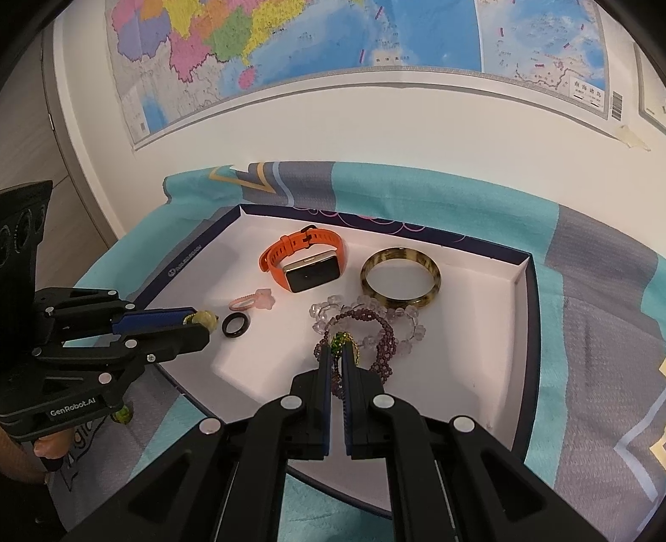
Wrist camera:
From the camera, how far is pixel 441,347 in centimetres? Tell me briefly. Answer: The depth is 14.9cm.
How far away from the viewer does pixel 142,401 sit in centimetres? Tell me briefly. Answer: Looks like 14.6cm.
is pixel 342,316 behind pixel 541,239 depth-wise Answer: nope
